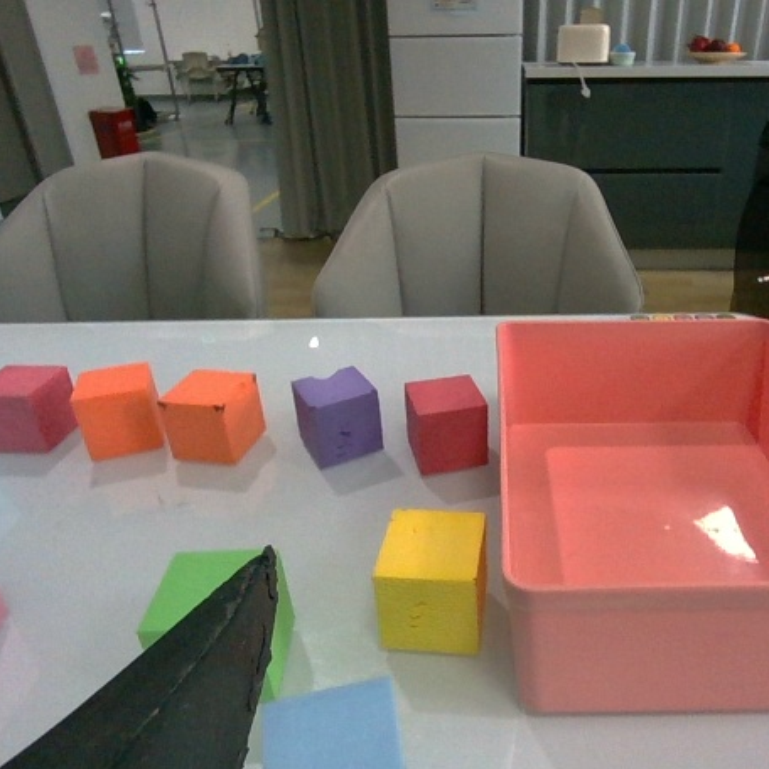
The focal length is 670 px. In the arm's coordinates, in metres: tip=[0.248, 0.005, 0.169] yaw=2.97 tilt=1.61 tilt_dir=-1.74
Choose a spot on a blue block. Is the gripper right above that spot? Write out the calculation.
Blue block: at (331, 741)
Where the gripper would land: below the picture
Offset right in the picture: about -0.075 m
Offset up in the picture: about 0.112 m
Picture right, in the arm's axes = (cos(yaw), sin(yaw)) = (cos(2.97), sin(2.97)) = (-0.985, 0.171)
Picture up, in the arm's axes = (-sin(yaw), cos(yaw)) = (-0.171, -0.985)
Move = offset right * picture right + offset up * picture up = -0.075 * (-0.985, 0.171) + 0.112 * (-0.171, -0.985) = (0.055, -0.123) m
Goal = tip + move = (0.248, 0.005) + (0.055, -0.123) = (0.303, -0.118) m
Distance to move = sqrt(0.055^2 + (-0.123)^2) = 0.135 m
Lined up (within 0.02 m)? 0.135 >= 0.02, so no
